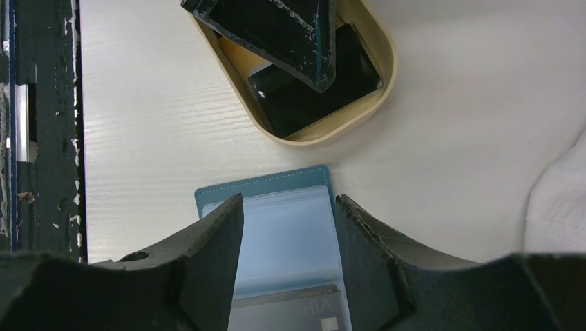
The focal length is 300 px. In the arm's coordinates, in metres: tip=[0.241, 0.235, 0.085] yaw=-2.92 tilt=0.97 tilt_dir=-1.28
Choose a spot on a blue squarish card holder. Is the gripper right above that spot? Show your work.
Blue squarish card holder: at (289, 251)
Spot straight below the gripper: (299, 197)
Offset right in the picture ≈ -0.007 m
Offset up in the picture ≈ -0.038 m
Picture right, in the arm's axes = (cos(yaw), sin(yaw)) = (cos(-2.92), sin(-2.92)) = (-0.976, -0.220)
Picture up, in the arm's axes = (-sin(yaw), cos(yaw)) = (0.220, -0.976)
Move = offset right · picture right + offset up · picture up = -0.007 · (-0.976, -0.220) + (-0.038) · (0.220, -0.976) = (-0.002, 0.039) m
Goal = tip + move = (0.241, 0.235) + (-0.002, 0.039) = (0.239, 0.274) m
Length of the move = √((-0.002)² + 0.039²) = 0.039 m
Lined up (within 0.02 m)? 0.039 ≥ 0.02, so no
